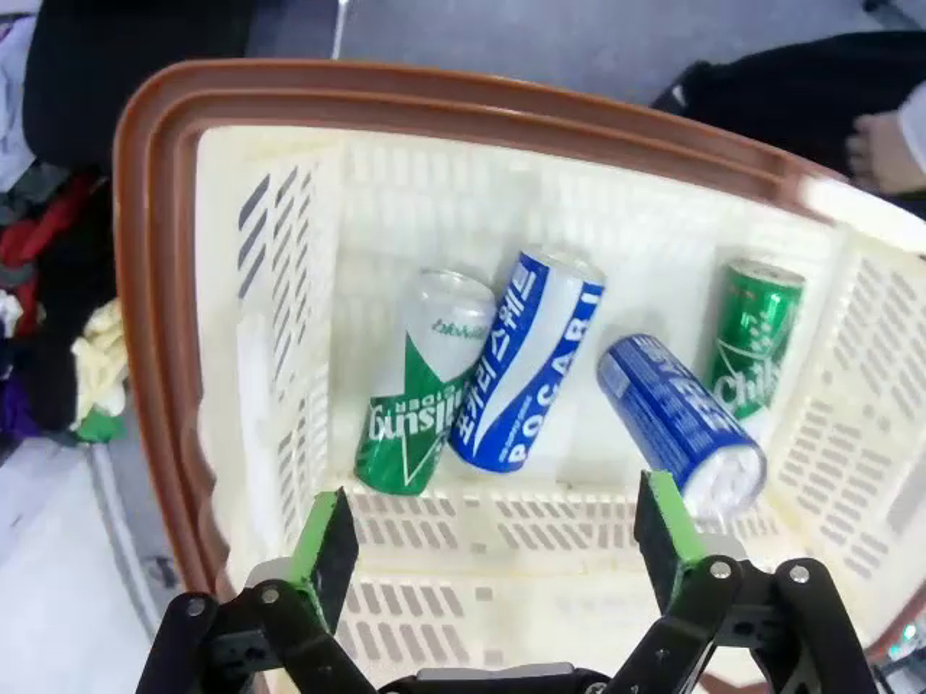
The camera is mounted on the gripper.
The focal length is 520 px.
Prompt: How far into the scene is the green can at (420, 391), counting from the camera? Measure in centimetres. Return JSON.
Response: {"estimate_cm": 30.5}

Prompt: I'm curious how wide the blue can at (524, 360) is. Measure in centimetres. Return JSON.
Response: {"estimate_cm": 4.7}

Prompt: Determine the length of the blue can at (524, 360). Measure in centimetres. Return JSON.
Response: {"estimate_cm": 13.3}

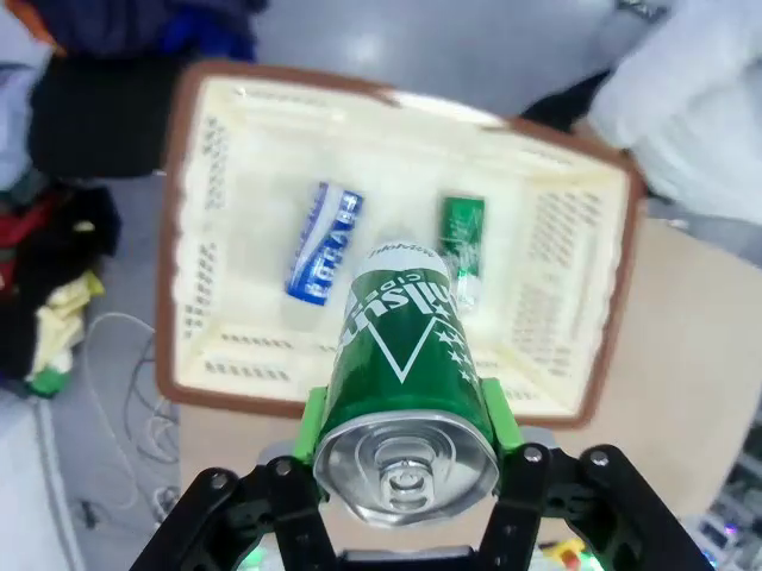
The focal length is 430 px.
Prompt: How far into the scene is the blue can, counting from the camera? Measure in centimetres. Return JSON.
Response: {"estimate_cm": 44.4}

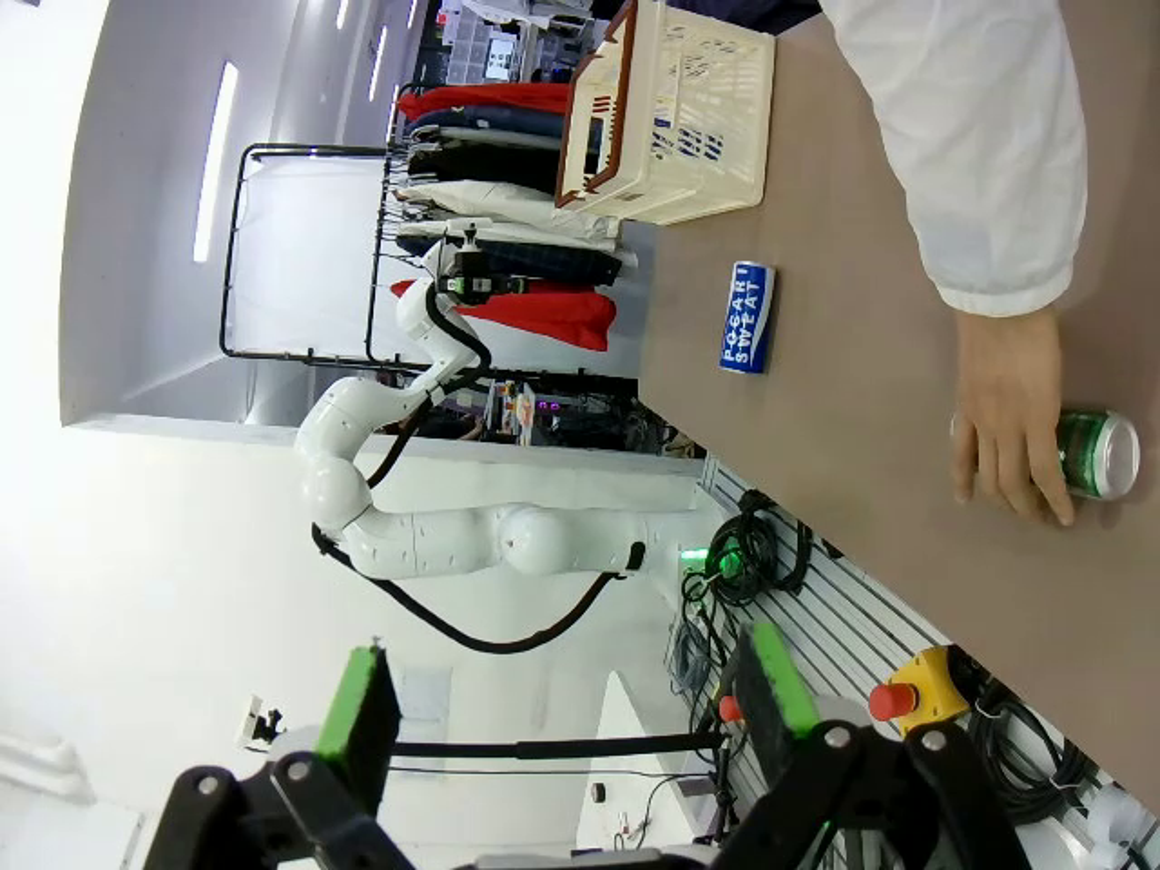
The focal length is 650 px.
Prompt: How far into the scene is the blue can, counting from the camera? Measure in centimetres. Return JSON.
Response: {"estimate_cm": 74.7}

